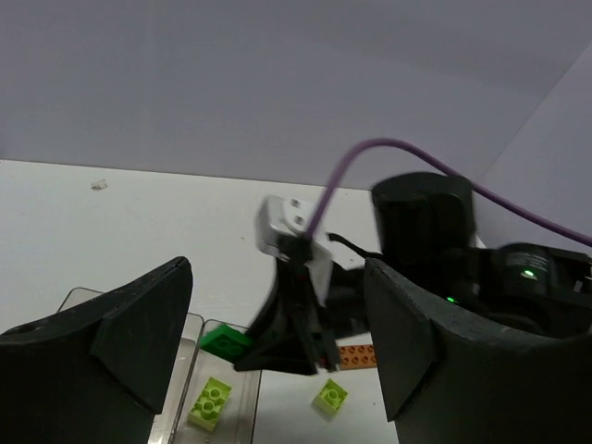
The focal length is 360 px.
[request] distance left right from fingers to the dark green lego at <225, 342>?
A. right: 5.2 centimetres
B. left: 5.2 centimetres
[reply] B
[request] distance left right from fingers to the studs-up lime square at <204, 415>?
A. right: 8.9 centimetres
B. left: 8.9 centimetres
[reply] B
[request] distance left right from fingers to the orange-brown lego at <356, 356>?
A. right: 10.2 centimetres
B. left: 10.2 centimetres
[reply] A
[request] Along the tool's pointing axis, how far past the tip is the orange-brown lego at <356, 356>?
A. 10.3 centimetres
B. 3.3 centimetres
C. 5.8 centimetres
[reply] A
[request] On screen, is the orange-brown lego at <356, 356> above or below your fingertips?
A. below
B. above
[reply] A
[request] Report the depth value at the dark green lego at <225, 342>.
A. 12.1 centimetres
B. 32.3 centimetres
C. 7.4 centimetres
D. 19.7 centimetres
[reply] B
